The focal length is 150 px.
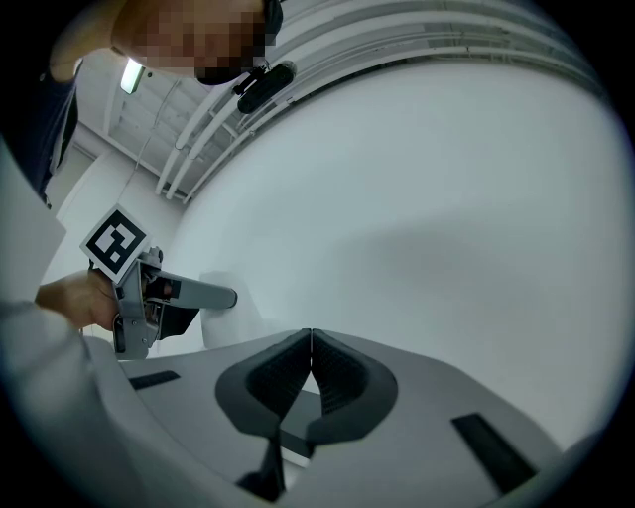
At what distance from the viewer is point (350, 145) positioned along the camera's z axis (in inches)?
13.75

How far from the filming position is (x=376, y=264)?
7.95 inches

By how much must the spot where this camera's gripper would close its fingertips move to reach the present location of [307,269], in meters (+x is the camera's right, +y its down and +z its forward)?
(-0.012, -0.026, 0.151)

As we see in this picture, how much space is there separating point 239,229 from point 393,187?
44.6cm

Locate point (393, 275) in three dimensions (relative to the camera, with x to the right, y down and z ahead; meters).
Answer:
(0.099, 0.028, 0.184)

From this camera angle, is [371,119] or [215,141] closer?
[371,119]

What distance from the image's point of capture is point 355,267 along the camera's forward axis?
21.6 centimetres

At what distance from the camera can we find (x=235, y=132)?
3.248 ft

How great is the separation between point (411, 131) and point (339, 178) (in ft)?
0.726

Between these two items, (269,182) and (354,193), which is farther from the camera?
(269,182)

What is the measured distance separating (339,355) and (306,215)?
0.281 meters

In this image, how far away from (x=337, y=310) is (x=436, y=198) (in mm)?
225

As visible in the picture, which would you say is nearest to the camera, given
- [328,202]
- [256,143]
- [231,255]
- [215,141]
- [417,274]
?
[417,274]

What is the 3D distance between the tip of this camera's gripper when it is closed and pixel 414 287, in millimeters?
139

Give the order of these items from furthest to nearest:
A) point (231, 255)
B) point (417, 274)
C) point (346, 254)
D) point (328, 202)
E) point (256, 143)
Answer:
1. point (256, 143)
2. point (231, 255)
3. point (328, 202)
4. point (346, 254)
5. point (417, 274)

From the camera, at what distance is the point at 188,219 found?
3.807ft

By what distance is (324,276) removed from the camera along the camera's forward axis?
0.235 metres

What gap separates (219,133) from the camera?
3.396 feet

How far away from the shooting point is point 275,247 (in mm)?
321

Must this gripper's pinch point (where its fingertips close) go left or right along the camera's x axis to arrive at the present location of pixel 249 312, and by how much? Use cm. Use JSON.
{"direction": "left", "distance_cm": 9.0}

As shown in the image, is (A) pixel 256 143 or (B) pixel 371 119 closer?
(B) pixel 371 119

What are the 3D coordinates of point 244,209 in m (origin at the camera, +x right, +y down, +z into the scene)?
(-0.265, -0.159, 0.497)

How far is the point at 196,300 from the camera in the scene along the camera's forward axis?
0.457 feet

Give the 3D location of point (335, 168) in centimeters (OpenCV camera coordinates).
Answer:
(4.3, -20.9, 33.5)

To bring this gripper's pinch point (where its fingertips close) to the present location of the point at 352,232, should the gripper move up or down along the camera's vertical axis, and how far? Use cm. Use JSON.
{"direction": "up", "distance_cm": 8.8}

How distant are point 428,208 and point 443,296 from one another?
0.128m
